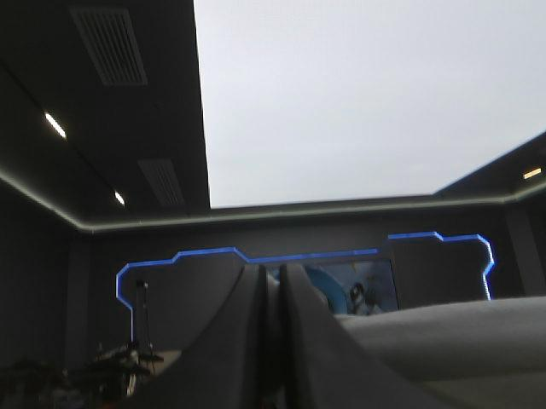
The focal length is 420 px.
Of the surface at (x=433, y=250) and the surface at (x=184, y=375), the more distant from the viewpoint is the surface at (x=433, y=250).
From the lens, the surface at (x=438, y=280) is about 19.2 ft away.
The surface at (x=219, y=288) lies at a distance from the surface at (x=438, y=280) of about 9.9 ft.
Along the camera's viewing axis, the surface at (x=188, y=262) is 17.7 ft out.
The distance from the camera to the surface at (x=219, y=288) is 17.3 ft.
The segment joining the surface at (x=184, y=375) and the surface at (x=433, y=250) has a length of 21.4 ft.
